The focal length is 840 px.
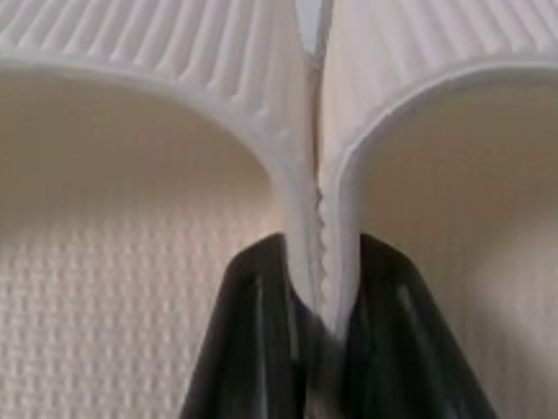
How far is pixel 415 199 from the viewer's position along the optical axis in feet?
0.642

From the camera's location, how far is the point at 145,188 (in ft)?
0.696

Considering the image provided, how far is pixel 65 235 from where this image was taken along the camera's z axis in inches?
8.28

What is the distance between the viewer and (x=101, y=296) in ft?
0.659

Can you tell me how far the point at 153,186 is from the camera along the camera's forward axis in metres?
0.211
